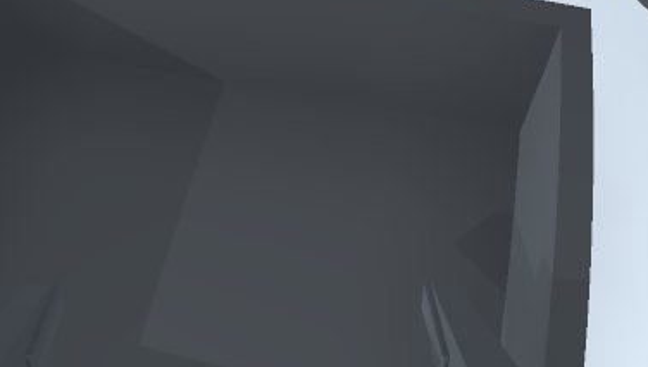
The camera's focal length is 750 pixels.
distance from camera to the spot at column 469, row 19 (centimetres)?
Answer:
17.7
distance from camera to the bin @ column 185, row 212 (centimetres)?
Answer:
20.2
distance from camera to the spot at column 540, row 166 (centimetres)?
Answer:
17.5
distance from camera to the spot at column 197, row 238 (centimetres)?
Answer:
19.8
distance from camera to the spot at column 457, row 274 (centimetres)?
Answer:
19.3
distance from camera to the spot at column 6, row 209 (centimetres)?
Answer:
20.1
